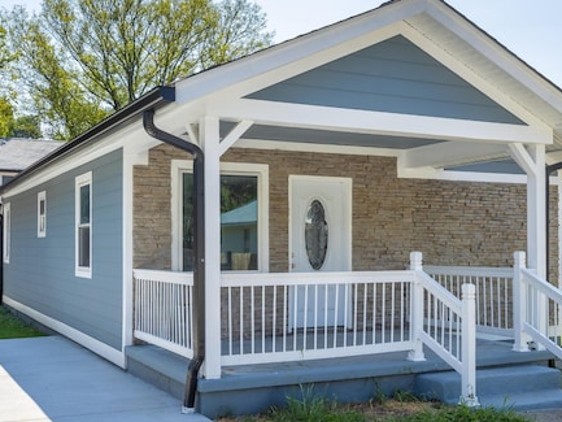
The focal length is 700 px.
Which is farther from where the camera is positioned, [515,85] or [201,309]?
[515,85]

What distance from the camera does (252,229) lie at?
8920 millimetres

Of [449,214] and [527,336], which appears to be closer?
[527,336]

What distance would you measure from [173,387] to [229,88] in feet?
9.57

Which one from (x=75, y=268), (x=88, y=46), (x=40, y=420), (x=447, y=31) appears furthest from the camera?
(x=88, y=46)

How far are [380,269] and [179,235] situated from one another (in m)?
2.95

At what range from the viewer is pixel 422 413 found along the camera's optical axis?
628cm

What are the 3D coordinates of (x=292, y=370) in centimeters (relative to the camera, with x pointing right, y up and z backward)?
(11, -148, -657)

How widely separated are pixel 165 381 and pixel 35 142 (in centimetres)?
2158

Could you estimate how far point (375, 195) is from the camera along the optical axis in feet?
32.0

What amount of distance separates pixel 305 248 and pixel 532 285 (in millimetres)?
2841

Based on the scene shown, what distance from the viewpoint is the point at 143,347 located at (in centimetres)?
796

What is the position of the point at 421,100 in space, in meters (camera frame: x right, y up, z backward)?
(1.43, 1.13, -7.31)

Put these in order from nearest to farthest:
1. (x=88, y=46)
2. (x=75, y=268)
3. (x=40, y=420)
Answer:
(x=40, y=420) < (x=75, y=268) < (x=88, y=46)

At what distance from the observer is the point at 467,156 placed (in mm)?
8949

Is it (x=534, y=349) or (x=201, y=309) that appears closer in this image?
(x=201, y=309)

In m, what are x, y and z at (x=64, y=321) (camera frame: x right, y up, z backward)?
(-3.44, -1.75, -11.00)

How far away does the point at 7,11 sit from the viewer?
3211 centimetres

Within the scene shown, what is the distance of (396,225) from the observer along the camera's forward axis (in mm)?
9906

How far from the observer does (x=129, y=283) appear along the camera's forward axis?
8.02 meters

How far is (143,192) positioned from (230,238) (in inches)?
51.9

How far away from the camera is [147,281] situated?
7.70m

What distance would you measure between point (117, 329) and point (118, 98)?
2505 centimetres
